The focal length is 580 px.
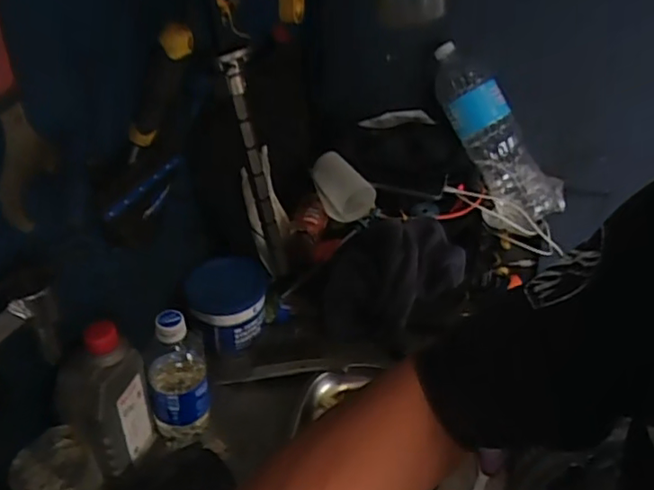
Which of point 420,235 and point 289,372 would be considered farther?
point 420,235

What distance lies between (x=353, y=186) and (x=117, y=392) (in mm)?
448

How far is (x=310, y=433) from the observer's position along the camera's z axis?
0.37 m

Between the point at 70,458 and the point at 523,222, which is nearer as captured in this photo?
the point at 70,458

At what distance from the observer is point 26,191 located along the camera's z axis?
1.483 ft

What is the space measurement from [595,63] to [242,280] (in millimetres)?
635

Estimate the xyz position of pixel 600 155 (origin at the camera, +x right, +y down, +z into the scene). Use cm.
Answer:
(43.5, -14.2, 96.3)

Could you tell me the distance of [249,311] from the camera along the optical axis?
701 millimetres

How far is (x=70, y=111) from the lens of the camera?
1.622ft

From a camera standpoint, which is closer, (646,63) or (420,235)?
(420,235)

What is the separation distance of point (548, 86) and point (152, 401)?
728 mm

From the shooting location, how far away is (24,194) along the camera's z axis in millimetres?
450

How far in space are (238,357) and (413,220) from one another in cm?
30.3

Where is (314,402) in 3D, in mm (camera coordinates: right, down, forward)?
(-15, 184, 680)

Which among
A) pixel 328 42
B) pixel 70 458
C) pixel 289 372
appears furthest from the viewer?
pixel 328 42

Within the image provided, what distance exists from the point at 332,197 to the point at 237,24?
0.893 feet

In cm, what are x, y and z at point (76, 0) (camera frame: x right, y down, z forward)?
(-19.9, -19.5, 45.2)

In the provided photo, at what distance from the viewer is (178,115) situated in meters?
0.61

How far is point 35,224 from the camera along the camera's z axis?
460 mm

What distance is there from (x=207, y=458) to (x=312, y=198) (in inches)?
16.21

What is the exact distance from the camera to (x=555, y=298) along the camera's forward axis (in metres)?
0.32

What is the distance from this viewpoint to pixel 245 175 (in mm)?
711

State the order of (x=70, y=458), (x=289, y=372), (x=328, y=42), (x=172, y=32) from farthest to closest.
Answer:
(x=328, y=42)
(x=289, y=372)
(x=70, y=458)
(x=172, y=32)
